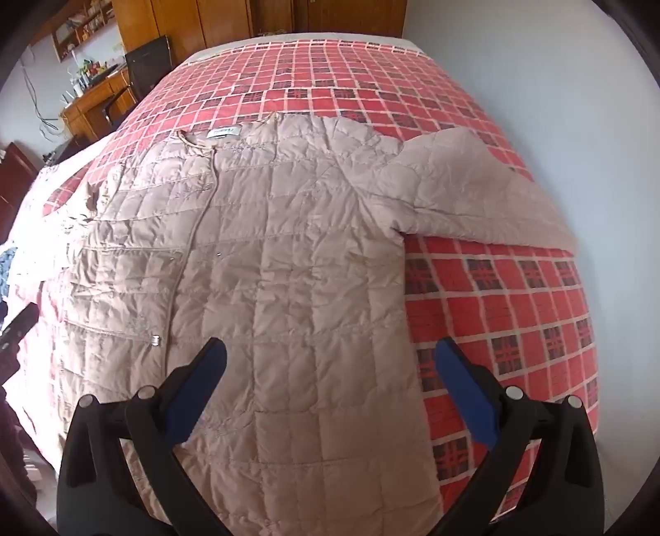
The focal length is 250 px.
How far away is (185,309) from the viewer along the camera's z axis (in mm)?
219

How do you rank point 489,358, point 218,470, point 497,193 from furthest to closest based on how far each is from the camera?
point 497,193
point 489,358
point 218,470

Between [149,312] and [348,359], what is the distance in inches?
8.18

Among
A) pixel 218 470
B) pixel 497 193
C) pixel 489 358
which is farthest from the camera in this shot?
pixel 497 193

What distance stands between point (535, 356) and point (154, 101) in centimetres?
96.6

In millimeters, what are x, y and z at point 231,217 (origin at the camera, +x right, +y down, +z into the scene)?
(-114, -62, 270)

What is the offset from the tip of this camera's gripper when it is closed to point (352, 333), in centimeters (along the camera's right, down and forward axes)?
(1.7, 1.6, 7.9)

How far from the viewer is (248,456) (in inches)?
6.38

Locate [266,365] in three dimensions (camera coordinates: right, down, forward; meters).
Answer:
(-0.054, 0.080, 0.198)

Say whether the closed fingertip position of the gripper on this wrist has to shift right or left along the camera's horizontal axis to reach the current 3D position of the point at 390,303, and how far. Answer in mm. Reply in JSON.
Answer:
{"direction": "right", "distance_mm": 50}

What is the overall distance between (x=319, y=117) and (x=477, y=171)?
0.828 feet

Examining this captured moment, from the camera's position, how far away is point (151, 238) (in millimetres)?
257

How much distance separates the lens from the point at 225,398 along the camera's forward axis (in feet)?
0.603

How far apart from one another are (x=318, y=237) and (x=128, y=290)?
0.232m

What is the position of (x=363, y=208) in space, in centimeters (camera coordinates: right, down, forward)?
(3.6, -6.9, 26.9)

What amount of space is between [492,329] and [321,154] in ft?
0.988

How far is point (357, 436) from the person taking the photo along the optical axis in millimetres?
172

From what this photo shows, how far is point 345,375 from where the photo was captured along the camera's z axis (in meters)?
0.193

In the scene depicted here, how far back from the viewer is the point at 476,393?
0.218 ft

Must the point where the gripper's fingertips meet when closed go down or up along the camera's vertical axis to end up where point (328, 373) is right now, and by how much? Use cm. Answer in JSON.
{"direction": "down", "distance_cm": 4.7}

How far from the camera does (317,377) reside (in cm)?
19.4

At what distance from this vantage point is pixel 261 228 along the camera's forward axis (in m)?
0.262

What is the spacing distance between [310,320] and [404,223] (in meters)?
0.137

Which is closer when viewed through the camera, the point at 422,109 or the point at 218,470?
the point at 218,470

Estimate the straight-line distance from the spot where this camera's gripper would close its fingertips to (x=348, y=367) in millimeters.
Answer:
80

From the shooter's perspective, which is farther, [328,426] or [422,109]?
[422,109]
